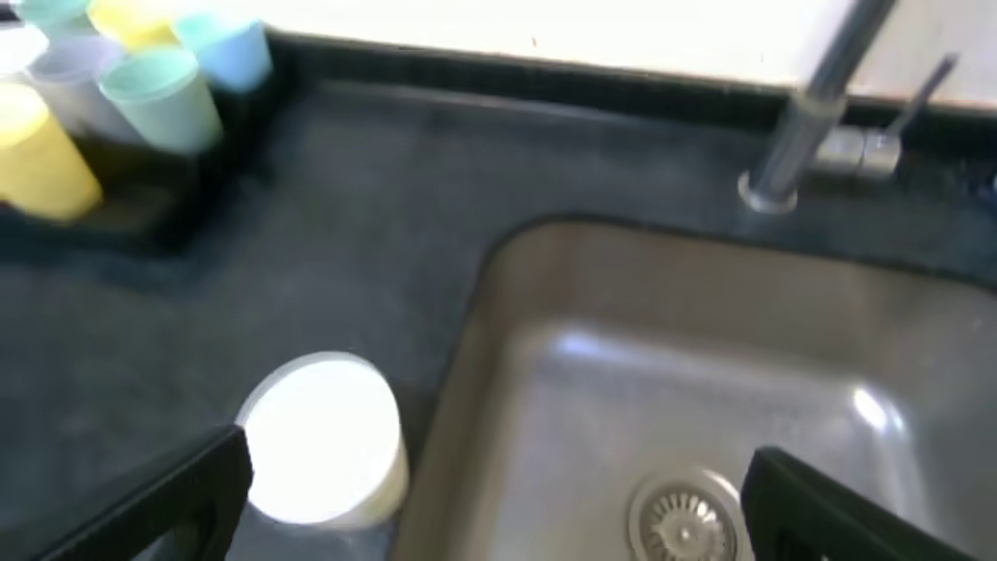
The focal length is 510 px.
How far do you have to raise or lower the gripper, in its own frame, to point straight at the faucet at column 810, row 108 (centimeters)? No need to be exact.
Answer: 2 cm up
how far do I still have to push forward to be even with the faucet at column 810, row 108
[centimeters] No need to be exact.
Answer: approximately 30 cm
How far sideways must you move the gripper to be aligned with the faucet at column 810, row 108 (centimeters)? No need to be exact.
Answer: 21 cm right
